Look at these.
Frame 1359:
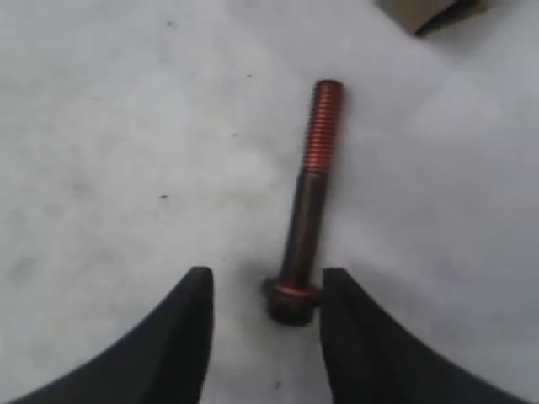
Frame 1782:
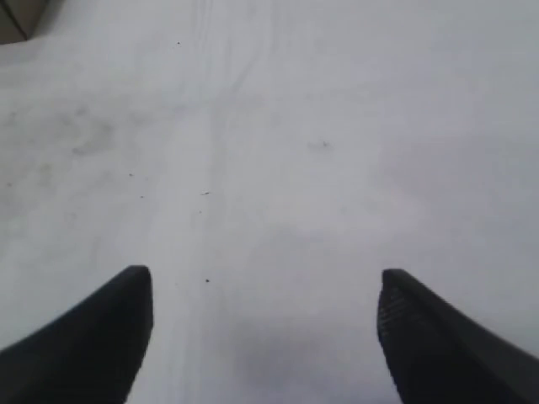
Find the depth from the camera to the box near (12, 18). Approximately 321 mm
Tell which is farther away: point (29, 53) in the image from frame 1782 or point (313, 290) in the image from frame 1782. Point (29, 53) in the image from frame 1782
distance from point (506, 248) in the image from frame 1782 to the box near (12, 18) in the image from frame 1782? Approximately 368 mm
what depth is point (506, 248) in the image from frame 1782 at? Approximately 182 mm
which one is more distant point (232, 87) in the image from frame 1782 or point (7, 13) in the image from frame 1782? Point (7, 13) in the image from frame 1782
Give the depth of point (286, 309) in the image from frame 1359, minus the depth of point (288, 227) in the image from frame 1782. -75 mm
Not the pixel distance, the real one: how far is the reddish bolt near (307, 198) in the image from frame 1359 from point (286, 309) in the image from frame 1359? Approximately 35 mm
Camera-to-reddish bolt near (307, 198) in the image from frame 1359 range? Approximately 128 mm
